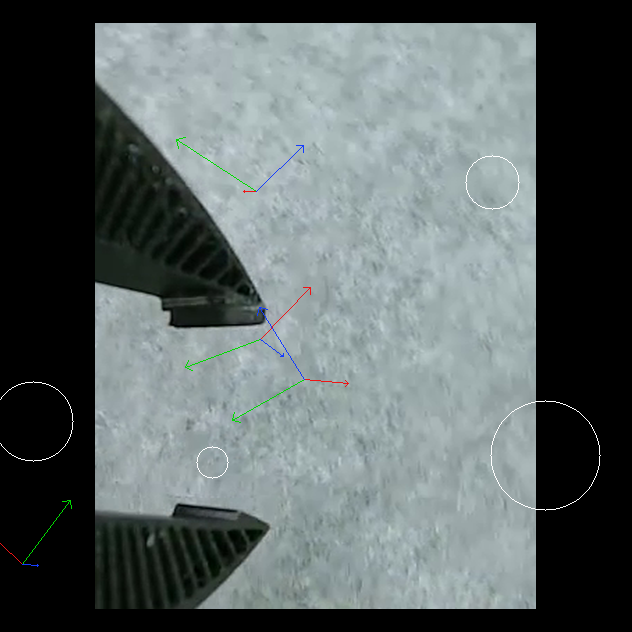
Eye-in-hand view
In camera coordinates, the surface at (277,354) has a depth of 24 centimetres.
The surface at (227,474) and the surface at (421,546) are 7 centimetres apart.
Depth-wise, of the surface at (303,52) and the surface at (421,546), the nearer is the surface at (421,546).
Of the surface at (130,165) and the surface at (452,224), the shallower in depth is the surface at (130,165).
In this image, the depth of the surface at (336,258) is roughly 24 centimetres.
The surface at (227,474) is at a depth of 23 centimetres.
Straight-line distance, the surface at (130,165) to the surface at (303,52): 19 centimetres.
